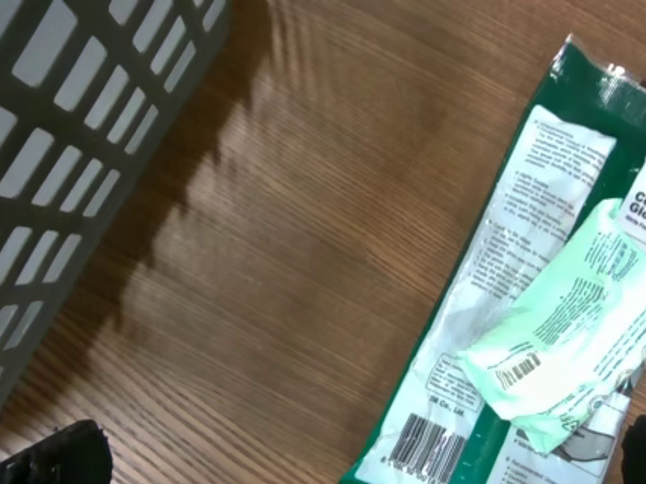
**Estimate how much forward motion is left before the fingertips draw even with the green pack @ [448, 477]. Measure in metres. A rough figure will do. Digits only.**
0.12

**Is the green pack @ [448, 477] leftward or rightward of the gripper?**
right

